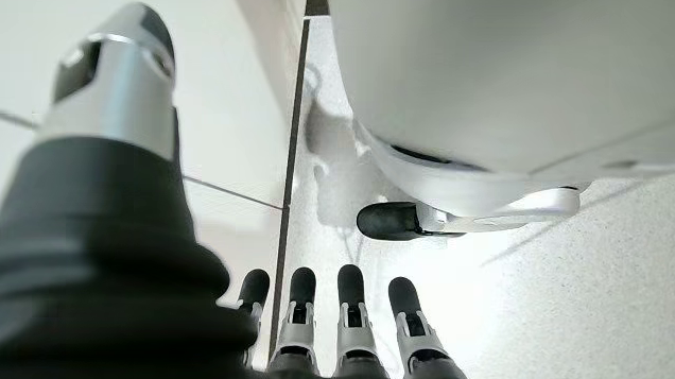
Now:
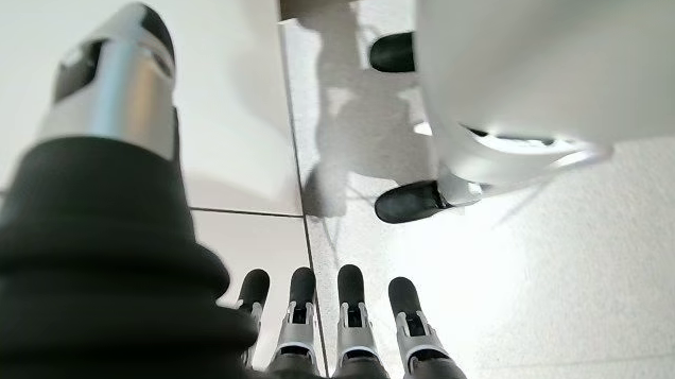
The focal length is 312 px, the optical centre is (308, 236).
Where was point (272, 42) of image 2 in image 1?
[289, 31]
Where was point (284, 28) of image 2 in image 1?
[309, 24]
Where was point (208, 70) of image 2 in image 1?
[202, 35]
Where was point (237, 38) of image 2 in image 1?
[246, 15]
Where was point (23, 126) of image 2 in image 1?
out of view
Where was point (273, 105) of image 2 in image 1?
[273, 92]
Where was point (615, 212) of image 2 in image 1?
[592, 280]
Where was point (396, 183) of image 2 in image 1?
[379, 199]
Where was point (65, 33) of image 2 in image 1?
out of view
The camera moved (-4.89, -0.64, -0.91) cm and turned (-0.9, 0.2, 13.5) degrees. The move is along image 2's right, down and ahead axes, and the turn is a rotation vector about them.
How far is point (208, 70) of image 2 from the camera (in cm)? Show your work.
In image 1: (202, 35)
Lens distortion: small
Corrected for the turn = (202, 35) rotated by (0.9, -0.2, -13.5) degrees = (155, 59)
Shift in x = 155 - 208 = -53 px
Pixels from centre = 155 - 308 = -153 px
Depth = (focal length × move right - pixels from centre × move ahead) / shift = (312 × (-4.89) - (-153) × (-0.91)) / (-53) = (-1525.68 - 139.23) / (-53) = -1664.91 / (-53) = 31.4 cm
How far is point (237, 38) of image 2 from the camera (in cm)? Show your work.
In image 1: (246, 15)
Lens distortion: small
Corrected for the turn = (246, 15) rotated by (0.9, -0.2, -13.5) degrees = (193, 28)
Shift in x = 193 - 237 = -44 px
Pixels from centre = 193 - 308 = -115 px
Depth = (focal length × move right - pixels from centre × move ahead) / shift = (312 × (-4.89) - (-115) × (-0.91)) / (-44) = (-1525.68 - 104.65) / (-44) = -1630.33 / (-44) = 37.1 cm
